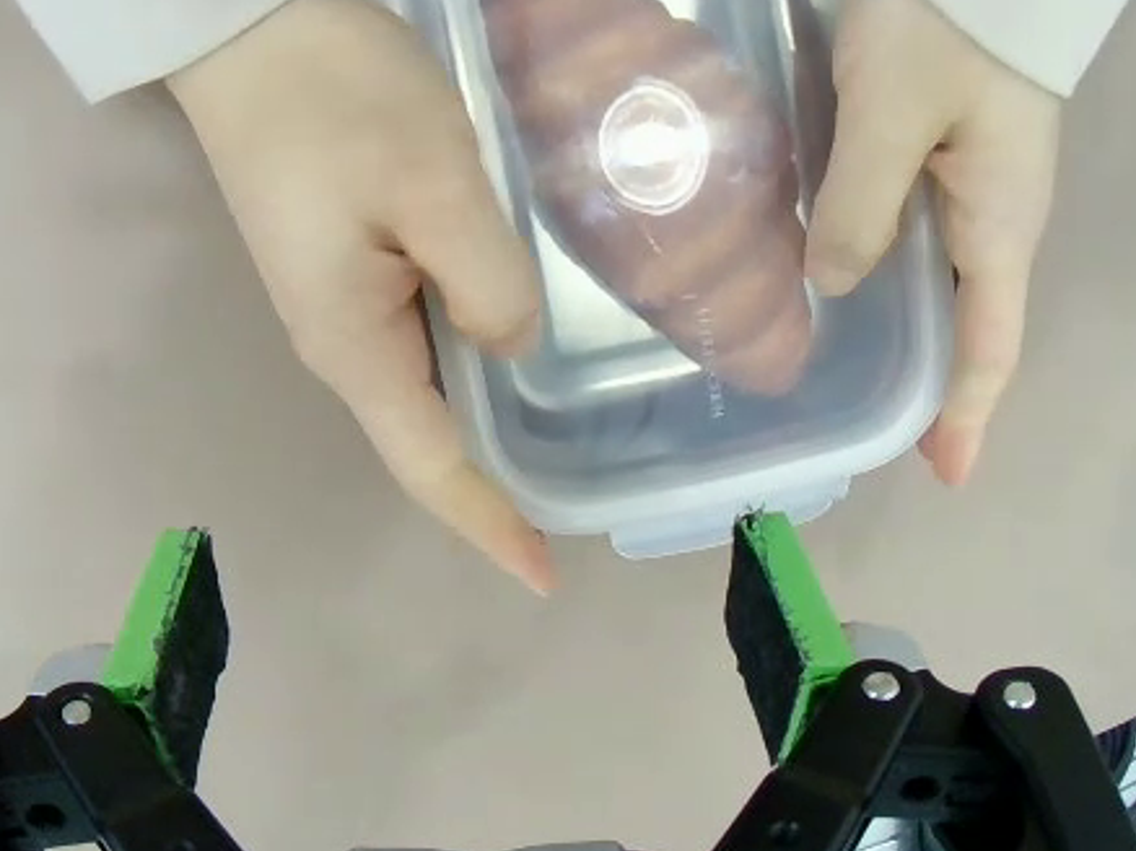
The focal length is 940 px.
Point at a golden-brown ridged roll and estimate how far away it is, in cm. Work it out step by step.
Pixel: (660, 154)
Edge pixels: (568, 249), (742, 75)
Span in pixels = √((742 − 568)² + (249 − 75)²) = 246 px
Real span ≈ 6.7 cm
Depth = focal length × real span ÷ span in pixels = 940 × 6.7 ÷ 246 = 25.6 cm
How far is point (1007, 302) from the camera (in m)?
0.214
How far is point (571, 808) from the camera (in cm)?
33.1
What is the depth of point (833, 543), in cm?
31.3
